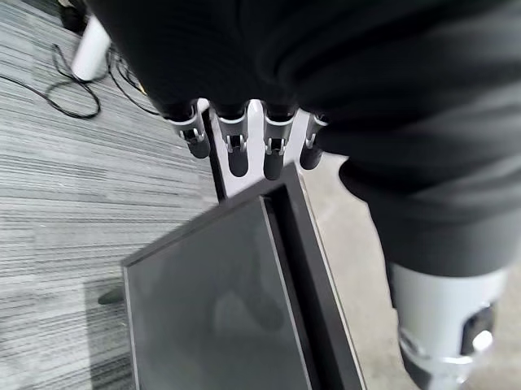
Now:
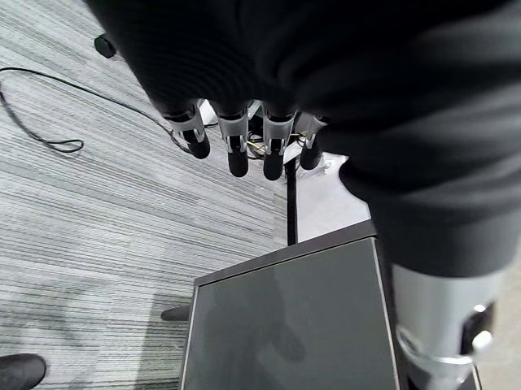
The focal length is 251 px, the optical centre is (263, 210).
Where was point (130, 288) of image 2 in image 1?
[53, 284]
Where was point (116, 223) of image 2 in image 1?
[9, 219]
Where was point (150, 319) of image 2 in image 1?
[87, 308]
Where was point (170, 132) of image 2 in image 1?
[45, 95]
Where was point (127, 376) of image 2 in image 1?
[79, 365]
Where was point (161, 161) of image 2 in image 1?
[44, 134]
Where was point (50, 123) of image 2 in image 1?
out of view
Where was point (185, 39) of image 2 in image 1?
on the gripper
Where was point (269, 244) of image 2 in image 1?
[199, 206]
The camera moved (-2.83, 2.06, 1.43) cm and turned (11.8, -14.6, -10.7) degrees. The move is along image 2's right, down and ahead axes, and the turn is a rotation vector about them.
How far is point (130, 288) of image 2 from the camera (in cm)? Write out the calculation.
In image 1: (53, 284)
Lens distortion: small
With the camera's turn undone = (53, 284) rotated by (-11.8, 14.6, 10.7) degrees = (122, 295)
Disparity in x = 122 - 130 = -8 px, too small to triangulate
Estimated depth: about 58.3 cm
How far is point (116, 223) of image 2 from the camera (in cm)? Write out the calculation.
In image 1: (9, 219)
Lens distortion: small
With the camera's turn undone = (9, 219) rotated by (-11.8, 14.6, 10.7) degrees = (110, 231)
Disparity in y = 231 - 223 = 8 px, too small to triangulate
Estimated depth: about 60.7 cm
